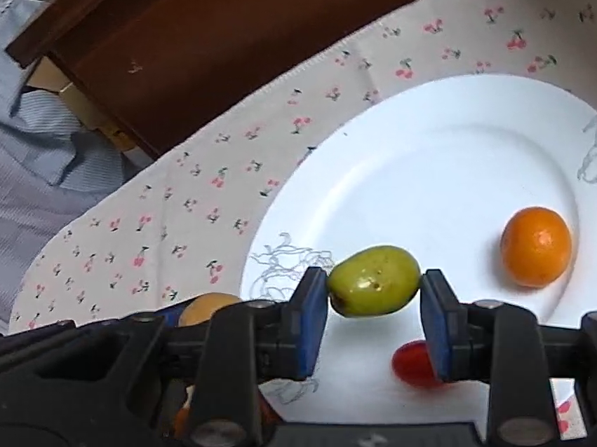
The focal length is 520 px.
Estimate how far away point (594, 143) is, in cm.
21.9
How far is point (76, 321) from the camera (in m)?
0.353
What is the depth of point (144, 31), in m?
0.398
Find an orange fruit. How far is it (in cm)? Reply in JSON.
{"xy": [537, 246], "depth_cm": 18.5}
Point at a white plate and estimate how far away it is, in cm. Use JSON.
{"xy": [447, 142], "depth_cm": 27.7}
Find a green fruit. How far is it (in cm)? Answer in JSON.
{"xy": [372, 281], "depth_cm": 14.2}
